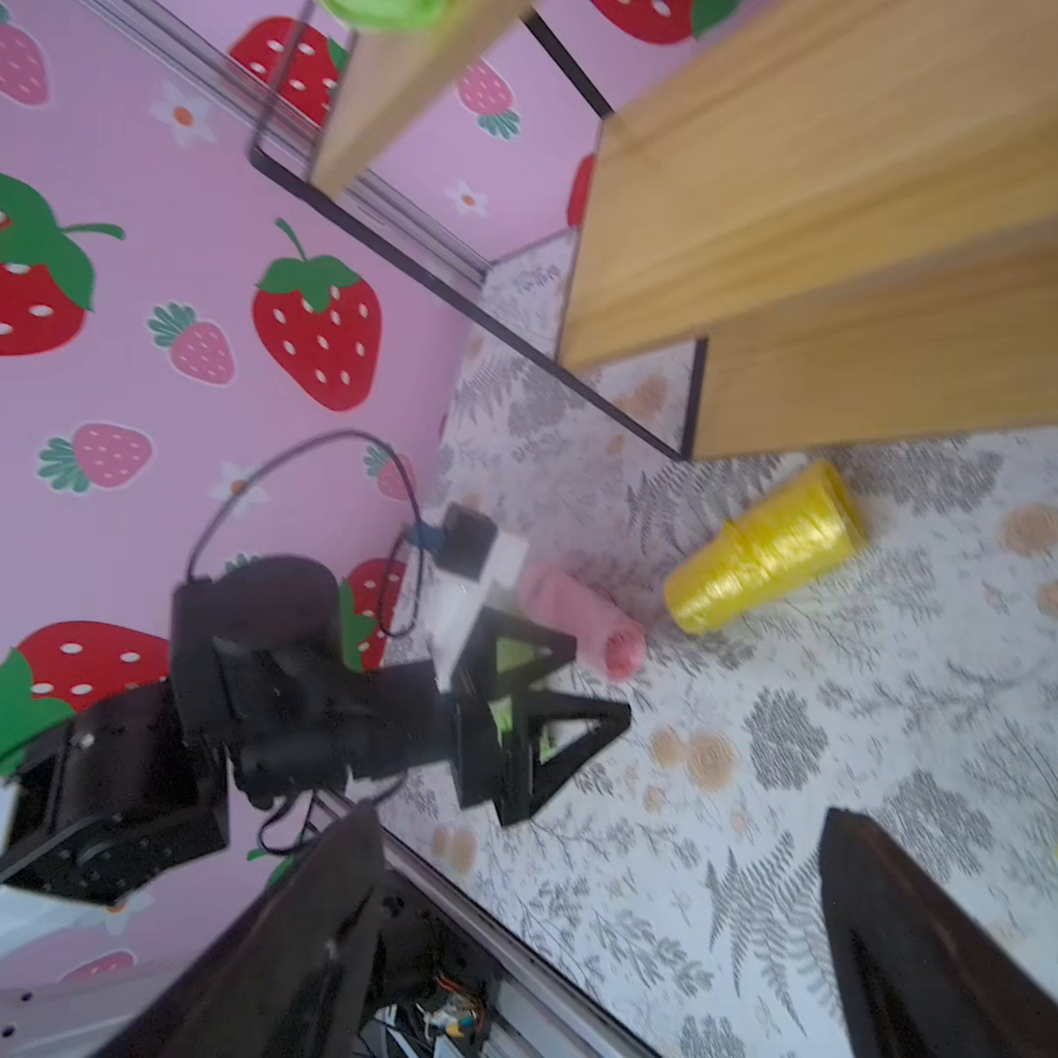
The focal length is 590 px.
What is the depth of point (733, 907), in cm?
39.7
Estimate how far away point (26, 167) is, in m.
0.575
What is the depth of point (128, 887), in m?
0.275
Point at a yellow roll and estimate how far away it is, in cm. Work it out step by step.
Pixel: (796, 534)
Opposite edges: (674, 617), (849, 498)
Size in pixels = sqrt((849 - 674)**2 + (617 - 498)**2) = 212 px
Real size ~ 14.5 cm
Distance from the camera = focal length * real size / size in pixels = 590 * 14.5 / 212 = 40.4 cm
